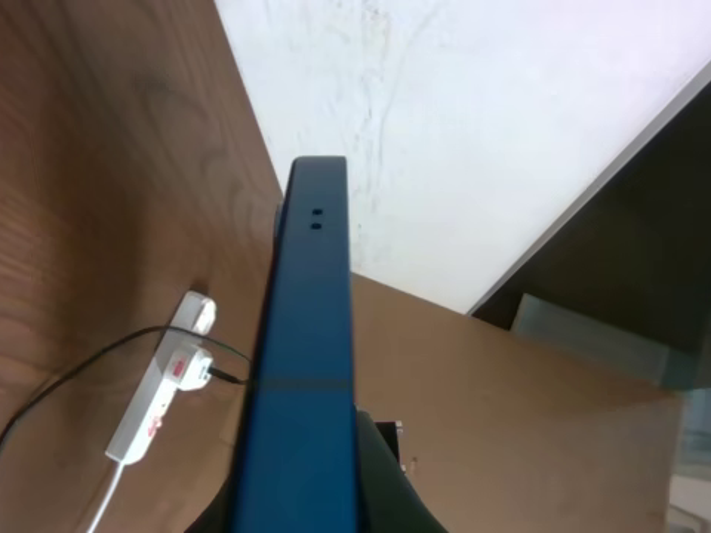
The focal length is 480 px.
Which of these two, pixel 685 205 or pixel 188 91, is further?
pixel 685 205

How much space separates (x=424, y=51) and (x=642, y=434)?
0.810 meters

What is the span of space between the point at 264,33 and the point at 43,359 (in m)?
0.329

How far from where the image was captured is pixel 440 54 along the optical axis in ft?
1.195

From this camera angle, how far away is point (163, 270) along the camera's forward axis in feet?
1.599

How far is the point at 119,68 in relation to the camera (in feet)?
1.057

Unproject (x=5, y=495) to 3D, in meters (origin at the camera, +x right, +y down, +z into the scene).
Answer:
(-0.288, 0.188, 0.369)

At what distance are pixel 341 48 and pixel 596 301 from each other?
0.774 m

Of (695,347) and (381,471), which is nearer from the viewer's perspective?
(381,471)

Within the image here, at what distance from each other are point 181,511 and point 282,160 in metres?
0.688

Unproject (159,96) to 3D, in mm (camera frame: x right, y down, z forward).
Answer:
(-159, -137, 377)

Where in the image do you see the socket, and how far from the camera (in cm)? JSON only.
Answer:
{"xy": [159, 410], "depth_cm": 54.9}

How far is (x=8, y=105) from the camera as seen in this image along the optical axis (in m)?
0.251

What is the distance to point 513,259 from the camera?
0.649 m

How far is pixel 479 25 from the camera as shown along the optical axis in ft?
1.076

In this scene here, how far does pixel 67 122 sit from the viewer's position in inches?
11.66

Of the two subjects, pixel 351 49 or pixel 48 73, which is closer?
pixel 48 73

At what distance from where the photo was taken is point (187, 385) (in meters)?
0.536
